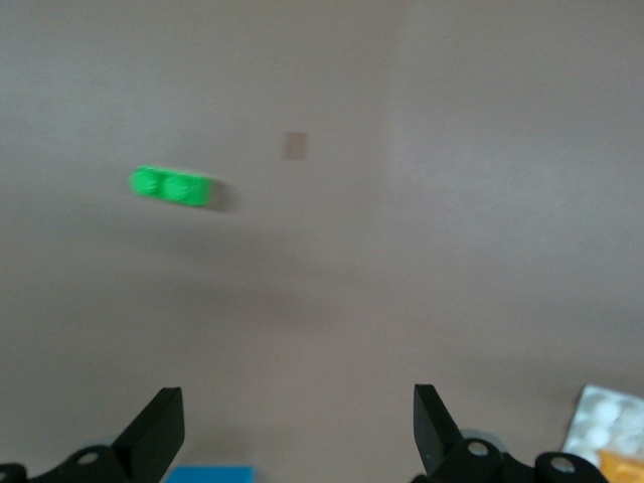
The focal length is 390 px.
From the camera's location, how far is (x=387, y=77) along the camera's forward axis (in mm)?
411

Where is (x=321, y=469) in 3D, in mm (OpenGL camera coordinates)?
(-4, -265, -459)

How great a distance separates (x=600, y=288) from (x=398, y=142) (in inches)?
10.74

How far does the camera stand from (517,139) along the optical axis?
411 millimetres

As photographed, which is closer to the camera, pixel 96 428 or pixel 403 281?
pixel 403 281

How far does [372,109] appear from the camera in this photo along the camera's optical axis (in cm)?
41.5

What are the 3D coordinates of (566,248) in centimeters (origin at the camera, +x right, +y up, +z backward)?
(26.2, -0.2, -42.1)

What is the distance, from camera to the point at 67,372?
0.458 meters

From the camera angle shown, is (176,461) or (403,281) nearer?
(403,281)

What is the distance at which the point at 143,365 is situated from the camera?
17.86 inches

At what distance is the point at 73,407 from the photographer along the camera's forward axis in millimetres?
463

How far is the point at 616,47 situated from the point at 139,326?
0.595 m

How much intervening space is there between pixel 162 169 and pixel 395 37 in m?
0.288

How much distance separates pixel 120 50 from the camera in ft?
1.373

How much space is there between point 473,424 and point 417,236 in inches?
8.92

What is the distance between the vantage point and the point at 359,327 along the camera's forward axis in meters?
0.438

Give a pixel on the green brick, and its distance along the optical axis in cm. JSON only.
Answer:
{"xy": [173, 186], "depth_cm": 37.9}
